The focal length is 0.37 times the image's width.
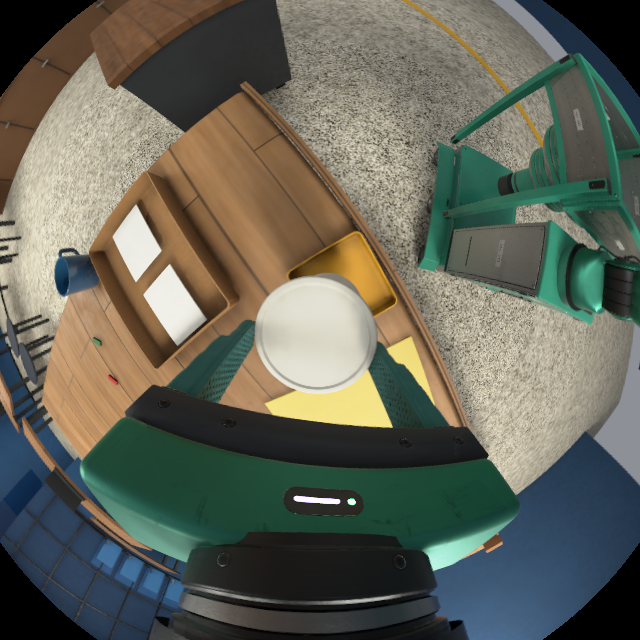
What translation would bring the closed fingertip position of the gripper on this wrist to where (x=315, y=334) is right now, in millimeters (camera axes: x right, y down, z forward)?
(3, -9, -15)

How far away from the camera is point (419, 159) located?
0.97 m

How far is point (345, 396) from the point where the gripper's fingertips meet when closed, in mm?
248

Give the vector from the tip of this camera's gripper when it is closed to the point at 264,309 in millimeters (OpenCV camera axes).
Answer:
(-39, -30, -17)

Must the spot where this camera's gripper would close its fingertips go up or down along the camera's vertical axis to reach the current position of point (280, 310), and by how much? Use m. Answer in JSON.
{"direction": "up", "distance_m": 0.029}

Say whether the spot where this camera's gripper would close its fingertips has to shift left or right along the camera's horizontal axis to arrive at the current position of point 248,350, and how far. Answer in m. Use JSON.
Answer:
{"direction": "left", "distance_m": 0.052}

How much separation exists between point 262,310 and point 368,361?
9.8 centimetres

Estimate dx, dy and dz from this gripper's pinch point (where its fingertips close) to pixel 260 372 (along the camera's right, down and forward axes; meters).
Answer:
(-0.102, 0.075, 0.205)

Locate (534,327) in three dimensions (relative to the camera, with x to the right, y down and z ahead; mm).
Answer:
(1568, 55, 1210)

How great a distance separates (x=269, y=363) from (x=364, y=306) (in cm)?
9.6

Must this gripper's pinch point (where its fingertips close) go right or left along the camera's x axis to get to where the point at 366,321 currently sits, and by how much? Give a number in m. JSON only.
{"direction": "right", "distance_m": 0.044}

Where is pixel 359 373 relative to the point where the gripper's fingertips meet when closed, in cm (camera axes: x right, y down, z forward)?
(4.1, 2.5, -1.2)

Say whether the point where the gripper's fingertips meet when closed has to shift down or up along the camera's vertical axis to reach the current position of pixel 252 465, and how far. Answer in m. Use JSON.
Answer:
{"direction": "down", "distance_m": 0.016}

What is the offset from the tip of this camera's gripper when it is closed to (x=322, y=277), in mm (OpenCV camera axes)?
(9, -53, -29)

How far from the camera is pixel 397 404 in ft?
0.42

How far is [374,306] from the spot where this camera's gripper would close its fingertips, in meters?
0.20

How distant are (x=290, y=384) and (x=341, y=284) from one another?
0.10m

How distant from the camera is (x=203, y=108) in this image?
26.65 inches

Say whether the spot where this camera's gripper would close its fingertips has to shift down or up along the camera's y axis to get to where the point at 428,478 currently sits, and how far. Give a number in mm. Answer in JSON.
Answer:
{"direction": "down", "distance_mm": 25}

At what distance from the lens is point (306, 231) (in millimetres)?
347
